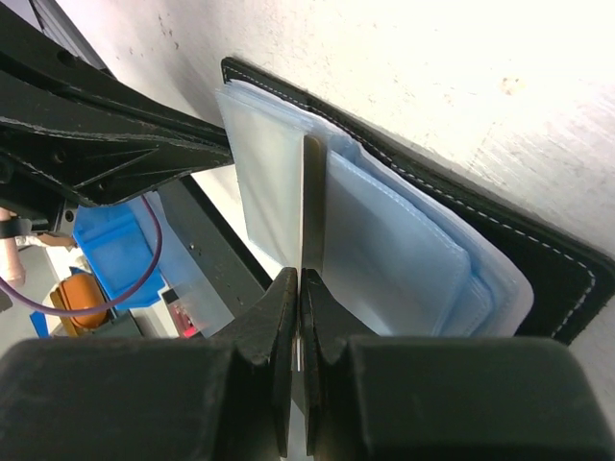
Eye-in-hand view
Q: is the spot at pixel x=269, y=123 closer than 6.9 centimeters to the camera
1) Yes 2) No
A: 2
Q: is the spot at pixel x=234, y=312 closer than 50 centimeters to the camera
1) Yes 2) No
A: 1
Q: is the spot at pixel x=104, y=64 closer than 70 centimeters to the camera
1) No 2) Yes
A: 2
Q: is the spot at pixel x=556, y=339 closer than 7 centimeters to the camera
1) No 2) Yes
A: 1
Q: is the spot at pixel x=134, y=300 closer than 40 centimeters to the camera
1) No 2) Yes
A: 1
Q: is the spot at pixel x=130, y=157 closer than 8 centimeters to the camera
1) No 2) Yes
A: 1
